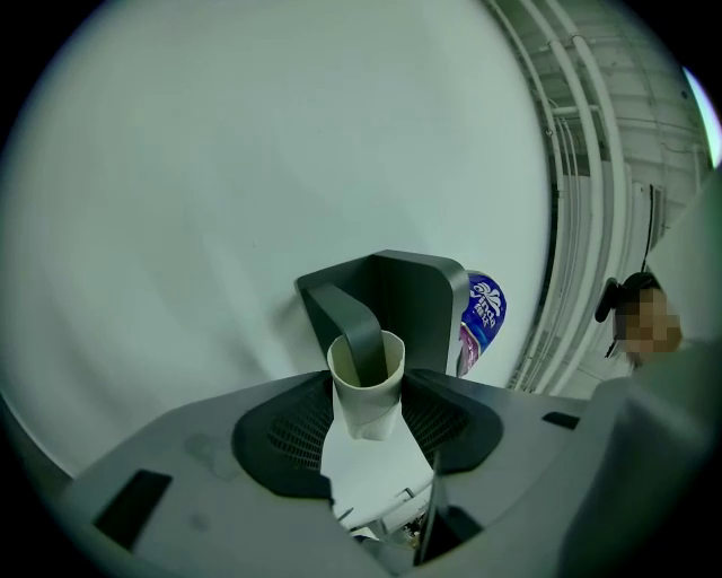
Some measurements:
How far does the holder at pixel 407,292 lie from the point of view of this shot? 13.8 cm
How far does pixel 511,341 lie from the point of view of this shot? 65.9 cm
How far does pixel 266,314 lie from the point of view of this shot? 13.5 cm
